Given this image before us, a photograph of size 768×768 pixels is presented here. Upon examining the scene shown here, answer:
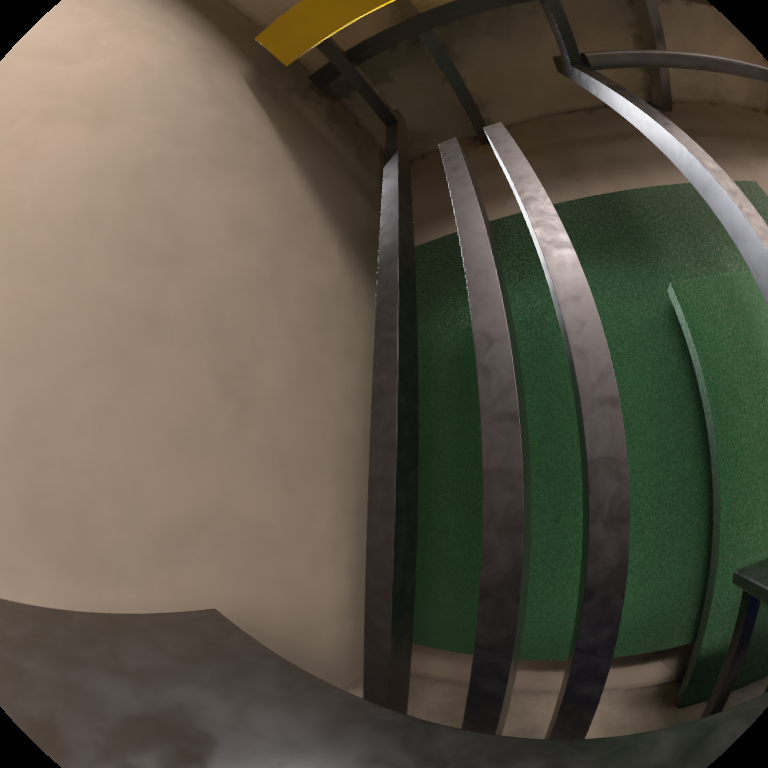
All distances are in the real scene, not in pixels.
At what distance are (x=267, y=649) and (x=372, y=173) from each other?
2853 millimetres

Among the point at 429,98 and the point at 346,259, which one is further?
the point at 429,98

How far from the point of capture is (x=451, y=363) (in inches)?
59.94

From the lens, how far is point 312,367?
1276mm

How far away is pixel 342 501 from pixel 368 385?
0.63 m

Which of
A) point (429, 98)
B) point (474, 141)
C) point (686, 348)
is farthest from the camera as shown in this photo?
point (474, 141)

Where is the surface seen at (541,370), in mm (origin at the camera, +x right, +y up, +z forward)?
(718, 62, 1250)

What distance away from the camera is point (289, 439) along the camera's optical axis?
1.10 meters

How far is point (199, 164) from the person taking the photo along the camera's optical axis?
0.82 meters

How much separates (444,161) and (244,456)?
1.26 meters

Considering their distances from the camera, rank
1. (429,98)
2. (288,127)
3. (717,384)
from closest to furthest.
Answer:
(717,384) < (288,127) < (429,98)

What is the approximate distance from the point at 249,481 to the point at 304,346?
0.60 meters

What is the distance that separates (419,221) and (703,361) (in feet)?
6.99

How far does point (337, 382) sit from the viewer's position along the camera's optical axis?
55.24 inches

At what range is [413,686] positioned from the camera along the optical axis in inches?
39.97

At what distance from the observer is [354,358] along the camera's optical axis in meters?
1.55

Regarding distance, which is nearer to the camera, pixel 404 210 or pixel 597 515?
pixel 597 515

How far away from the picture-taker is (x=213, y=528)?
760mm

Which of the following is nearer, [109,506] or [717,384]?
[109,506]

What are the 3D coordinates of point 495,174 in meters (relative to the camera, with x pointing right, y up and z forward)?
(0.886, 1.665, 1.887)

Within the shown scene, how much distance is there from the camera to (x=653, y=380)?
3.060 ft

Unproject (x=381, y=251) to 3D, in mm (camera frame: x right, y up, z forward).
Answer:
(-11, 564, 1203)

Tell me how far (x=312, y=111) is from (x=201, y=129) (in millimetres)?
1157
